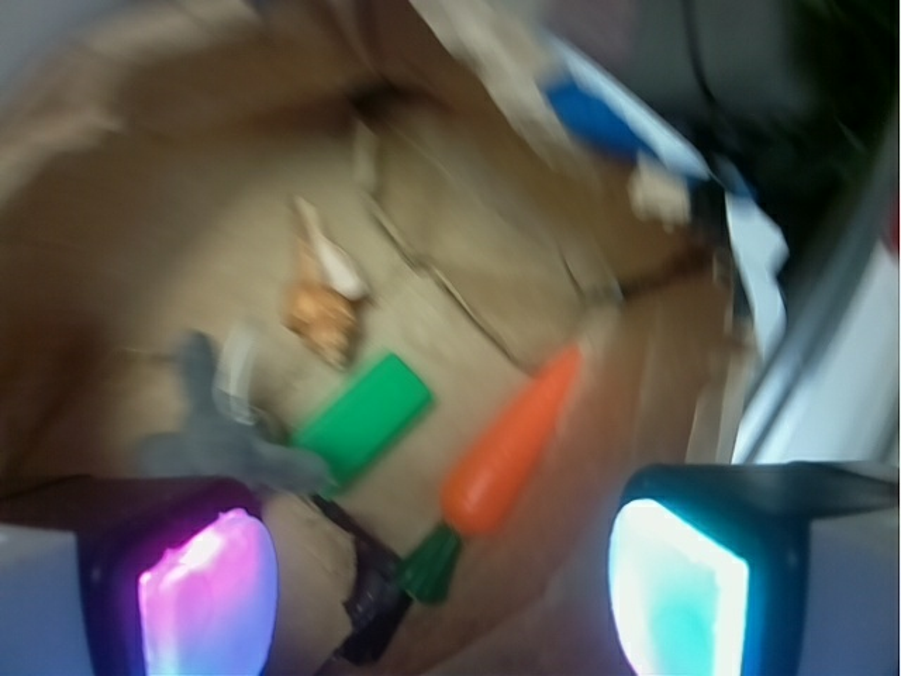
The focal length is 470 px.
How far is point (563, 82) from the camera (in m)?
0.136
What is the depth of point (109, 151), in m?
0.159
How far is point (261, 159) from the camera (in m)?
0.217
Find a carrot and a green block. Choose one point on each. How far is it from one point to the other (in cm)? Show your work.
Carrot: pixel (514, 442), depth ≈ 19.9 cm
Green block: pixel (363, 417), depth ≈ 19.2 cm
Difference in the image plane ≈ 6.5 cm
Depth difference = 19.9 − 19.2 = 0.7 cm
Straight-line distance = √(difference in the image plane² + depth difference²) = √(6.5² + 0.7²) = 6.5 cm
